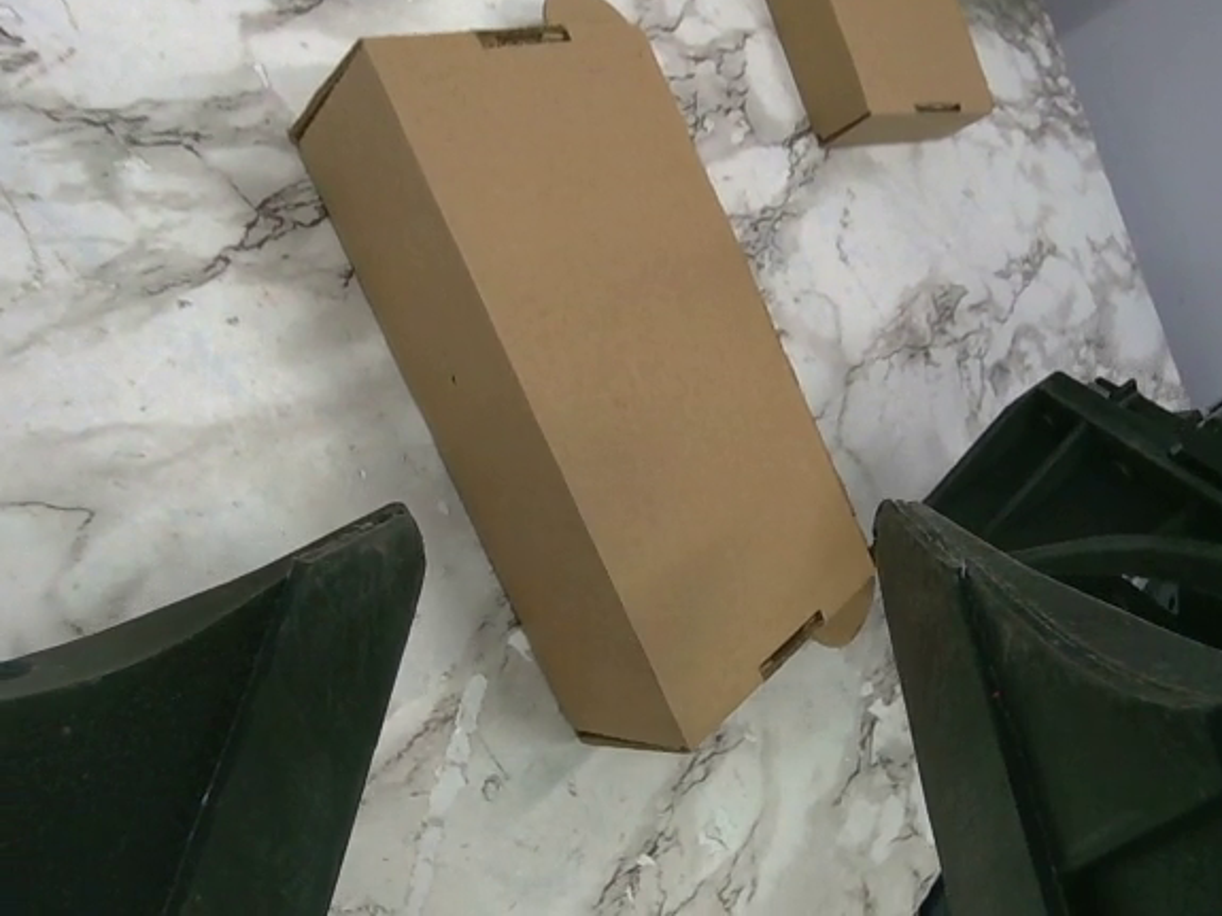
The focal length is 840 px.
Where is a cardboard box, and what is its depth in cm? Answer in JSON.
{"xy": [532, 224], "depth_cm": 20.1}
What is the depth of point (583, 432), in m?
0.20
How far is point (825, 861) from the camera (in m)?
0.29
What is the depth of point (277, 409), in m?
0.20
